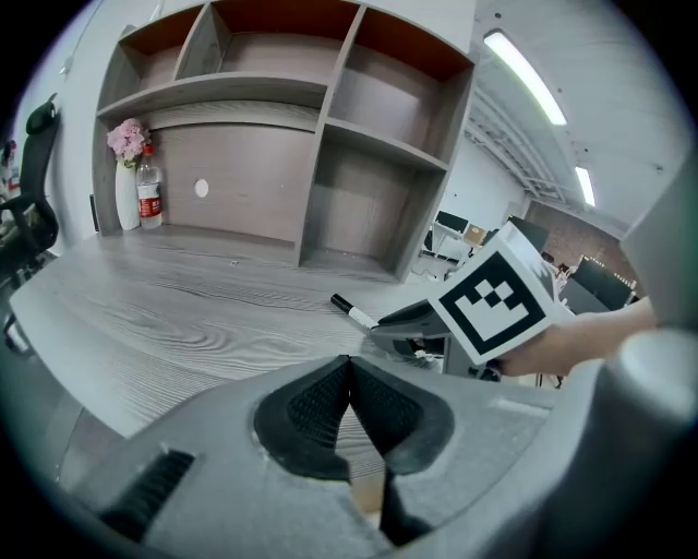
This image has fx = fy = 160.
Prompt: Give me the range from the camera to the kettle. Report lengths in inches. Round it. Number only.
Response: not in view

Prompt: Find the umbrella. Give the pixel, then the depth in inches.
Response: umbrella not found

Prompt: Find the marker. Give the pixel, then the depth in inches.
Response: 354,313, 10 in

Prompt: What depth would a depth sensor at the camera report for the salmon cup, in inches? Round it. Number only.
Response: not found

